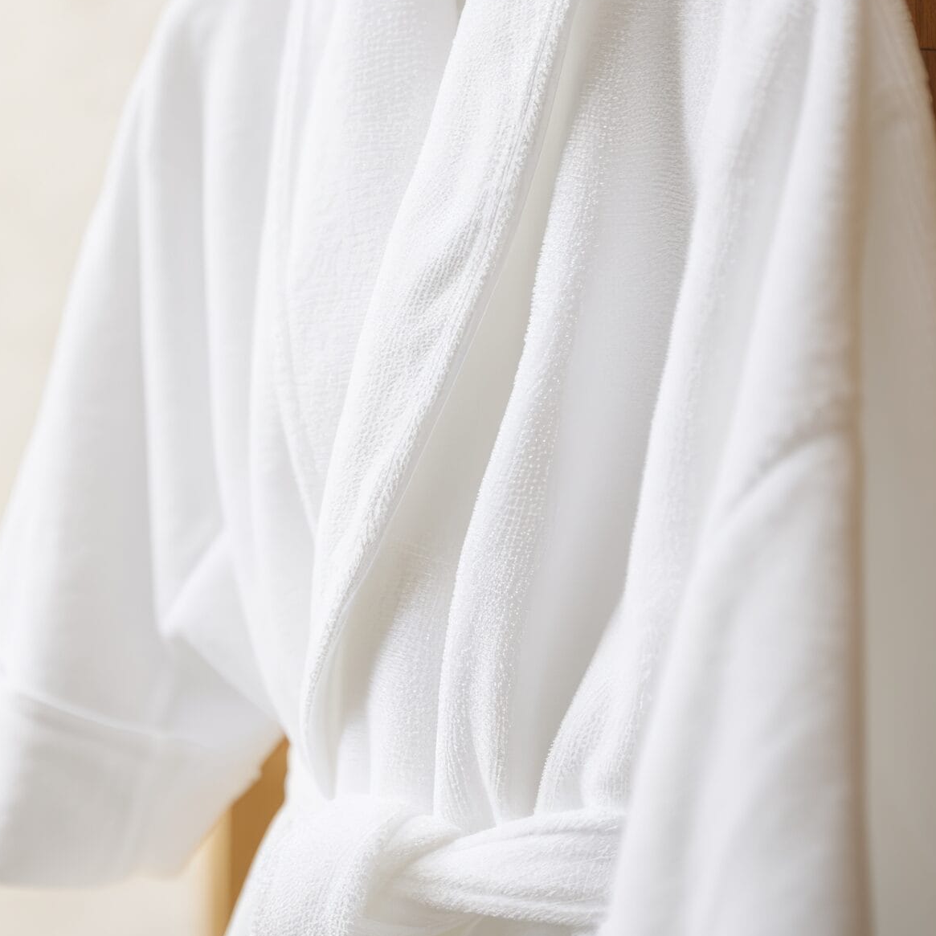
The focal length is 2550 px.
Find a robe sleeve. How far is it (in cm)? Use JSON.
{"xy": [112, 563], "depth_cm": 131.0}
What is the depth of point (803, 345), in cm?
98.0
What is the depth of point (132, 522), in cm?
131.6
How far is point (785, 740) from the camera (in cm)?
96.6
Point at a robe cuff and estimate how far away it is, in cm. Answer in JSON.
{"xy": [65, 786], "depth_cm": 129.1}
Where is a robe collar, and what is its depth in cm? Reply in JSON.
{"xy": [441, 82], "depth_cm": 115.6}
